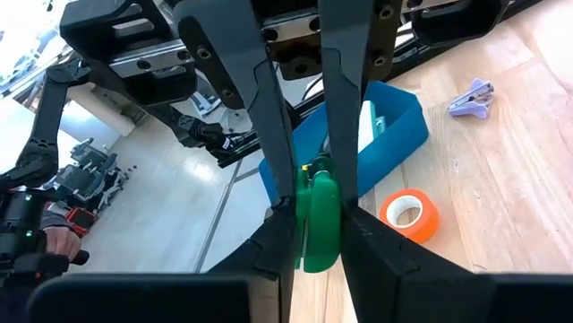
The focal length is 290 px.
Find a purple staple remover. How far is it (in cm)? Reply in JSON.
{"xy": [472, 103], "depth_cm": 37.2}
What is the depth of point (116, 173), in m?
4.606
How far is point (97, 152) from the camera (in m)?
4.498
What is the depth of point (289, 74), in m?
0.146
